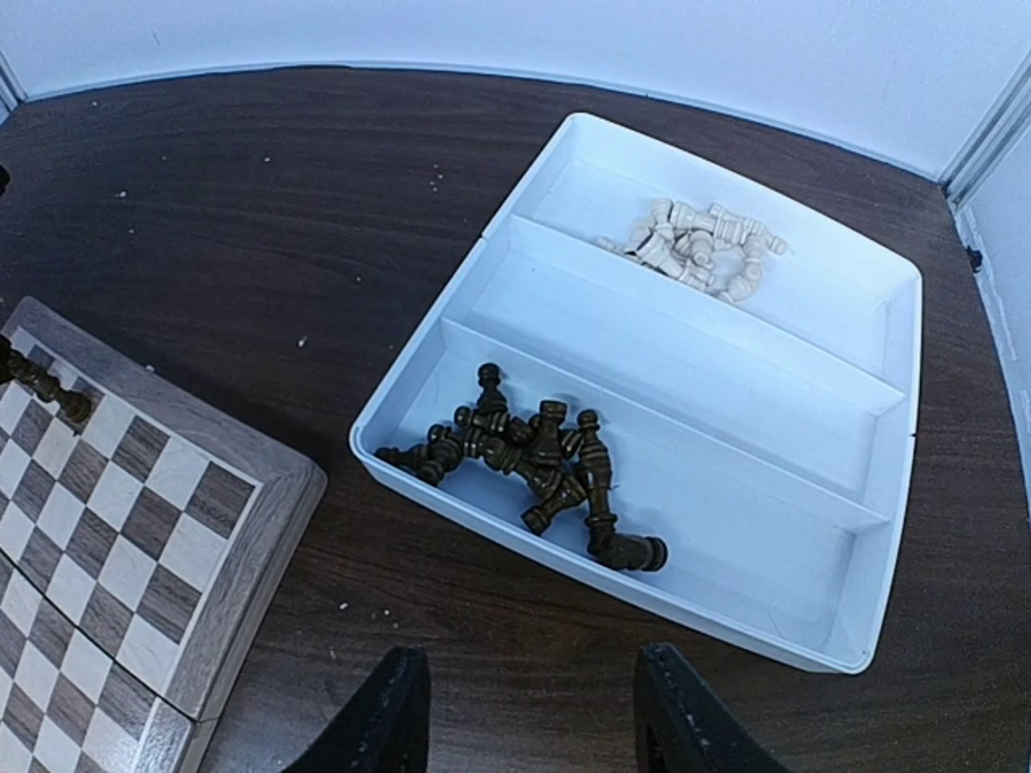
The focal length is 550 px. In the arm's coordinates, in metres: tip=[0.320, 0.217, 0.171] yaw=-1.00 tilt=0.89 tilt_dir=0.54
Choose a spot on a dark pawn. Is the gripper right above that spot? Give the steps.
Dark pawn: at (503, 458)
Spot straight below the gripper: (520, 656)
Gap right in the image ≈ -0.008 m
Gap up in the image ≈ 0.092 m
Image right, in the arm's axes = (cos(yaw), sin(yaw)) = (cos(-1.00), sin(-1.00)) = (0.540, -0.841)
Image up, in the arm's axes = (-sin(yaw), cos(yaw)) = (0.841, 0.540)
Move = gap right × image right + gap up × image up = -0.008 × (0.540, -0.841) + 0.092 × (0.841, 0.540) = (0.073, 0.056) m
Target = tip + move = (0.320, 0.217) + (0.073, 0.056) = (0.393, 0.273) m
Length of the move = √(0.073² + 0.056²) = 0.092 m
Lined up (within 0.02 m)? 0.092 ≥ 0.02, so no
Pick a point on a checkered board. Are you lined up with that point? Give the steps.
Checkered board: at (123, 516)
Spot straight below the gripper: (520, 656)
Gap right in the image ≈ -0.206 m
Gap up in the image ≈ 0.051 m
Image right, in the arm's axes = (cos(yaw), sin(yaw)) = (cos(-1.00), sin(-1.00)) = (0.540, -0.841)
Image up, in the arm's axes = (-sin(yaw), cos(yaw)) = (0.841, 0.540)
Move = gap right × image right + gap up × image up = -0.206 × (0.540, -0.841) + 0.051 × (0.841, 0.540) = (-0.068, 0.201) m
Target = tip + move = (0.320, 0.217) + (-0.068, 0.201) = (0.252, 0.418) m
Length of the move = √((-0.068)² + 0.201²) = 0.212 m
Lined up (within 0.02 m)? 0.212 ≥ 0.02, so no
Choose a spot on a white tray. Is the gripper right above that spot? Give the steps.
White tray: at (761, 417)
Spot straight below the gripper: (520, 656)
Gap right in the image ≈ 0.138 m
Gap up in the image ≈ 0.121 m
Image right, in the arm's axes = (cos(yaw), sin(yaw)) = (cos(-1.00), sin(-1.00)) = (0.540, -0.841)
Image up, in the arm's axes = (-sin(yaw), cos(yaw)) = (0.841, 0.540)
Move = gap right × image right + gap up × image up = 0.138 × (0.540, -0.841) + 0.121 × (0.841, 0.540) = (0.176, -0.051) m
Target = tip + move = (0.320, 0.217) + (0.176, -0.051) = (0.496, 0.166) m
Length of the move = √(0.176² + (-0.051)²) = 0.183 m
Lined up (within 0.02 m)? 0.183 ≥ 0.02, so no
